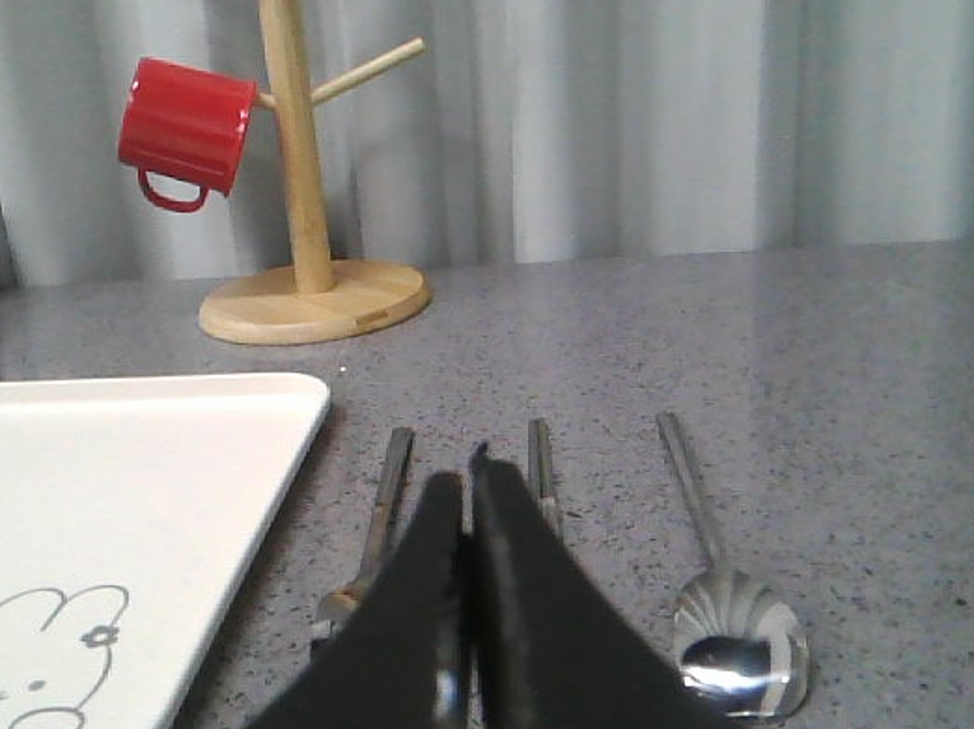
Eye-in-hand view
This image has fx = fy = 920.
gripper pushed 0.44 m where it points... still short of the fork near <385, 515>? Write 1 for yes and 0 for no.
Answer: 0
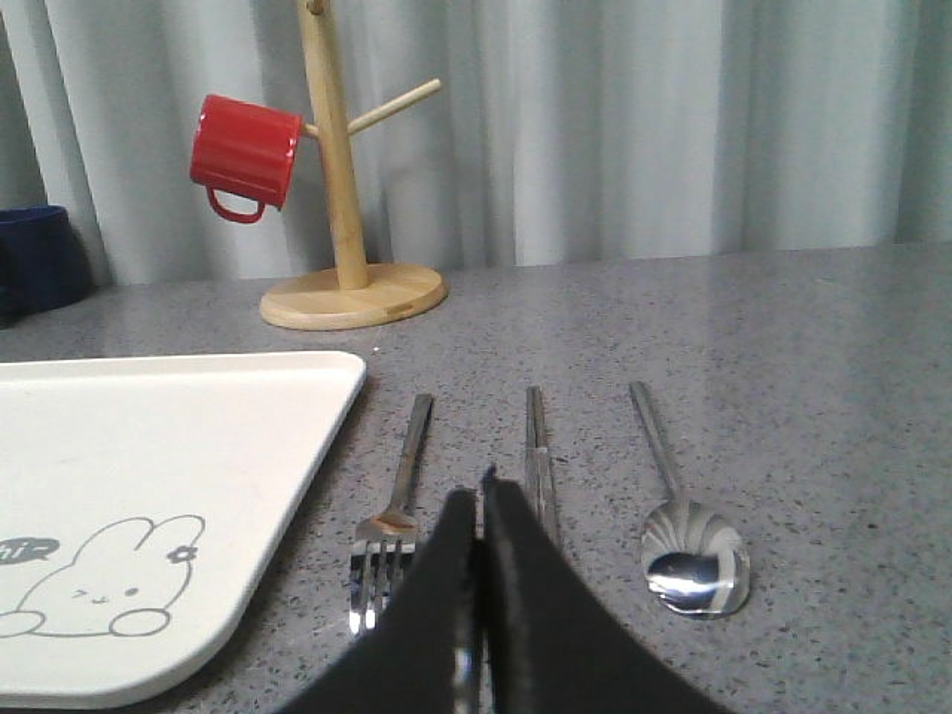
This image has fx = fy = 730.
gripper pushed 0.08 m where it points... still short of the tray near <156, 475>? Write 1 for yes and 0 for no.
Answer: 1
